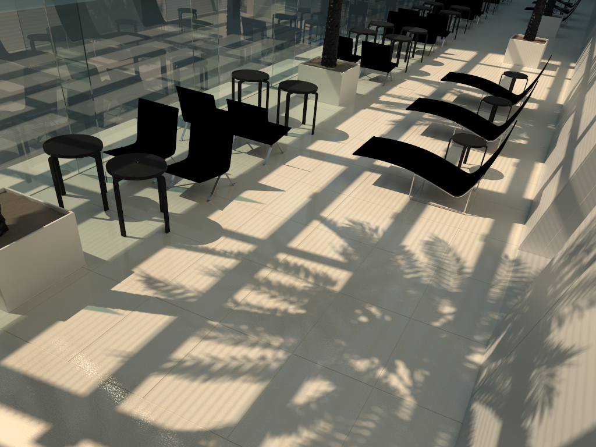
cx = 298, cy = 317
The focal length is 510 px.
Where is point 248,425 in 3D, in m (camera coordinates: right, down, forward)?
(-0.40, 0.87, 4.09)

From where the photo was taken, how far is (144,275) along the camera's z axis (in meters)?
5.54

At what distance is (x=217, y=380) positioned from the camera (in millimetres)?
4438

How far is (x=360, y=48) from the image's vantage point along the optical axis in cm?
1511

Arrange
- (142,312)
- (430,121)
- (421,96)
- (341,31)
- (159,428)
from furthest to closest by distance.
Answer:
(341,31) → (421,96) → (430,121) → (142,312) → (159,428)

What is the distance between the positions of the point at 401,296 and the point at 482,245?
70.2 inches

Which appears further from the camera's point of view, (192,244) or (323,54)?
(323,54)

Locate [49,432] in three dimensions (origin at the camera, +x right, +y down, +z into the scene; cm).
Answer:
(-191, 88, 389)

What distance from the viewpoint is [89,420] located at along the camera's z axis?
13.1ft

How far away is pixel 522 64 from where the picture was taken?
1500cm

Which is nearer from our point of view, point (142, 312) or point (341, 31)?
point (142, 312)

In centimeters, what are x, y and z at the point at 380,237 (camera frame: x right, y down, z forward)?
(107, -104, 658)

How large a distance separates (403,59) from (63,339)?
43.8ft

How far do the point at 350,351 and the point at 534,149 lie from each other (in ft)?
23.3

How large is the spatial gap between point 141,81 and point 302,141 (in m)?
2.80

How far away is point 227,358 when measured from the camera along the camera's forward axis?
4652mm

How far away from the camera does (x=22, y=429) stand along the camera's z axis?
3884mm

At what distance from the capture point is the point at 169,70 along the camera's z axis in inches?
323

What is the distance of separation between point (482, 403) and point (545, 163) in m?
6.60

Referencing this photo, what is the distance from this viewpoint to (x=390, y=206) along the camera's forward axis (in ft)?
23.9

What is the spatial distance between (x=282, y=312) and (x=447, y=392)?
1.80 metres

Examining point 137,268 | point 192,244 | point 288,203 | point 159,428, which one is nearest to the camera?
point 159,428
